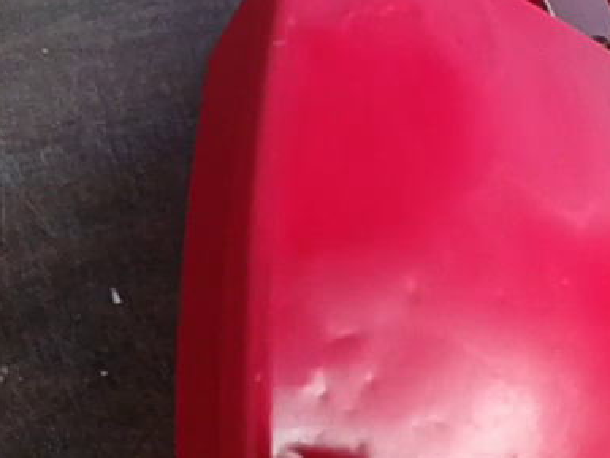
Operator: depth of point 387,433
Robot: Its depth is about 10 cm.
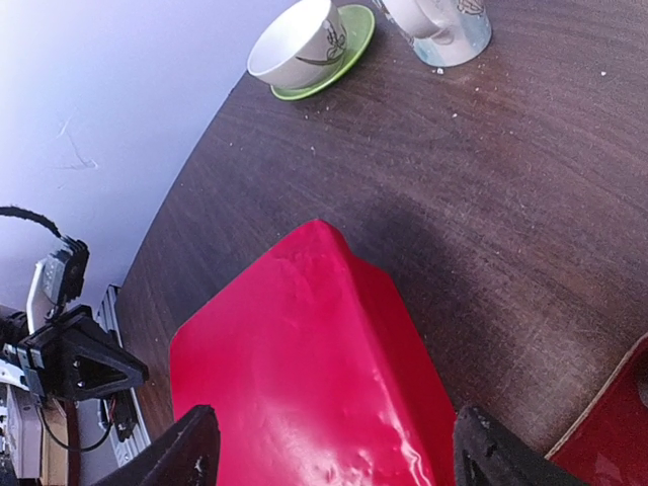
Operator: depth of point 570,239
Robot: Its depth is about 16 cm.
